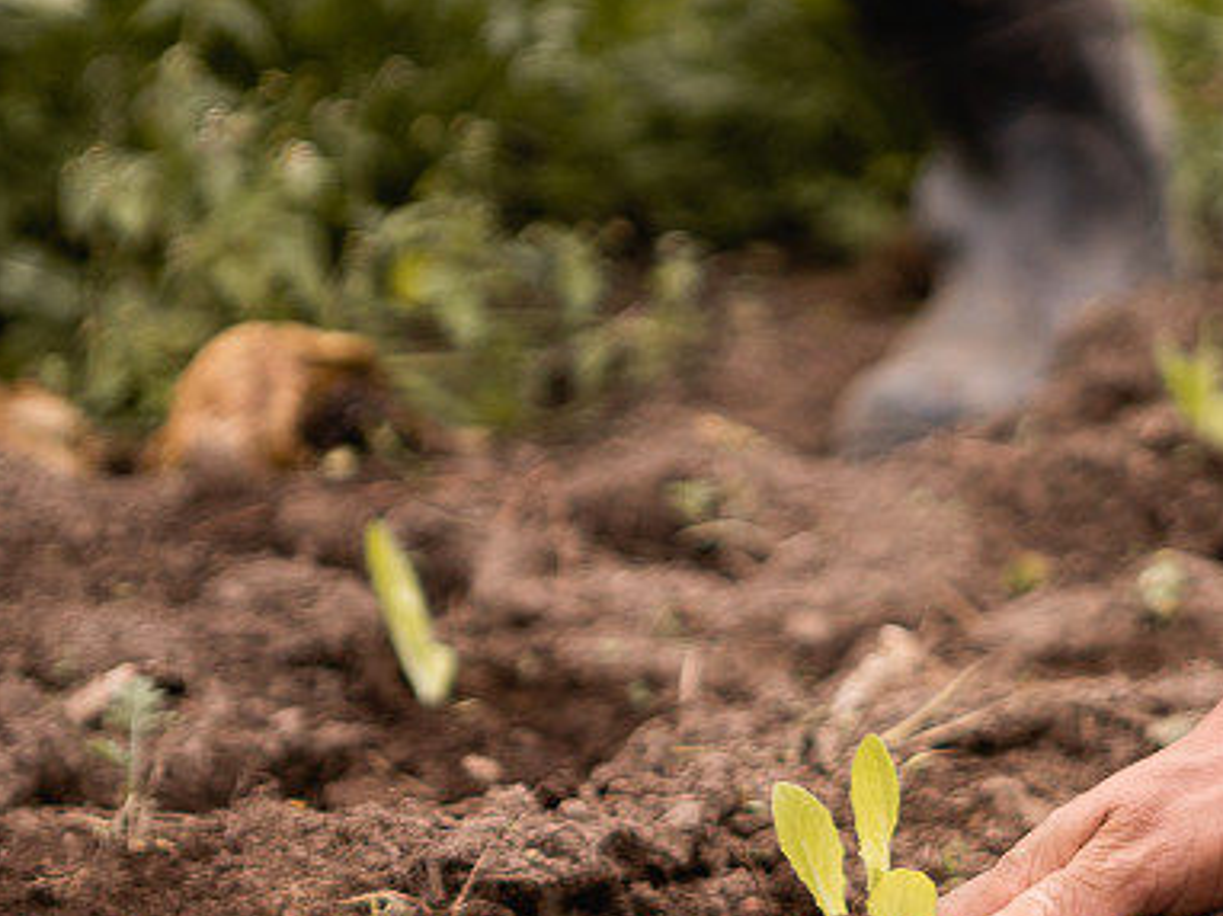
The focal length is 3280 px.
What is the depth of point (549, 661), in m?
1.413
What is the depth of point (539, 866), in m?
1.181
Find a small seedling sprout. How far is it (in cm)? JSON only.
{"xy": [872, 843], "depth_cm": 114.3}
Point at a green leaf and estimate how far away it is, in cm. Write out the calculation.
Pixel: (408, 619)
Edge pixels: (372, 523), (440, 706)
Size in pixels = √((440 − 372)² + (706 − 523)²) = 195 px
Physical size ≈ 8.0 cm
Depth = focal length × physical size ÷ size in pixels = 3280 × 8.0 ÷ 195 = 134.6 cm
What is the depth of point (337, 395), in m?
1.662
